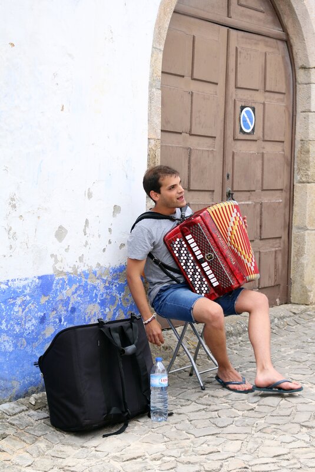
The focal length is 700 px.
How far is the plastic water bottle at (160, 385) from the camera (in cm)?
394.3
